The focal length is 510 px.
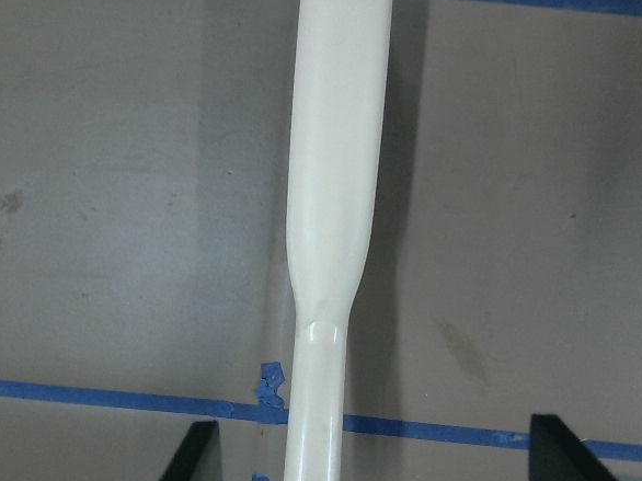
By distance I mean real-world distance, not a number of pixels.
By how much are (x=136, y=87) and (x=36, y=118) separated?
51mm

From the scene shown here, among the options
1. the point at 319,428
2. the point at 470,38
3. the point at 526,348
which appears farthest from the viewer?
the point at 526,348

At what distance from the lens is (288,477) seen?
0.19m

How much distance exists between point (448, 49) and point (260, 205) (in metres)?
0.11

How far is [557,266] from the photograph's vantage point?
240 millimetres

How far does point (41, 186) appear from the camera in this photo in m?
0.25

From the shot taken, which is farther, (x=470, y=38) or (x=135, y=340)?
(x=135, y=340)

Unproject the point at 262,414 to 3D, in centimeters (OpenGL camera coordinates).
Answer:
(-2.9, -8.8, -25.7)

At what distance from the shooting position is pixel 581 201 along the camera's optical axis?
0.23 metres

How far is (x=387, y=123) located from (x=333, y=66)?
5.5 centimetres

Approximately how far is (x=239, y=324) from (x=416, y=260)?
0.302 feet

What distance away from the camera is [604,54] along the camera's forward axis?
0.737 feet

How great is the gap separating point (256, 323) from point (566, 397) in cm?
15.8

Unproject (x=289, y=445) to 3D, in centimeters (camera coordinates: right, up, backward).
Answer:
(-1.2, -7.6, -18.8)

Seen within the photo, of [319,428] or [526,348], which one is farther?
[526,348]

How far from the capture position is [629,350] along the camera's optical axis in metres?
0.24

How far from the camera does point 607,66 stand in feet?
0.74

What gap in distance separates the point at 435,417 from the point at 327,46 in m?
0.18

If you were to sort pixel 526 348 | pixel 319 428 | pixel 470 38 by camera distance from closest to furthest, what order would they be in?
1. pixel 319 428
2. pixel 470 38
3. pixel 526 348

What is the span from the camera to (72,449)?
0.27 meters

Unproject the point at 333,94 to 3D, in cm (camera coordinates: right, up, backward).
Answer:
(0.5, 5.3, -18.5)

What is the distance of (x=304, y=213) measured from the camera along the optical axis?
0.626 ft

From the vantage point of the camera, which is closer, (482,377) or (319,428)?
(319,428)
